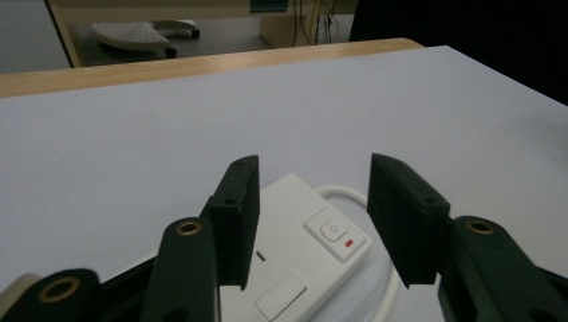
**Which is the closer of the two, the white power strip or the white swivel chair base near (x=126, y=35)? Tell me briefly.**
I'd say the white power strip.

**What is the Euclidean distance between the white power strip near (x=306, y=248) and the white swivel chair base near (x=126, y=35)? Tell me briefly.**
Just about 69.4 inches.

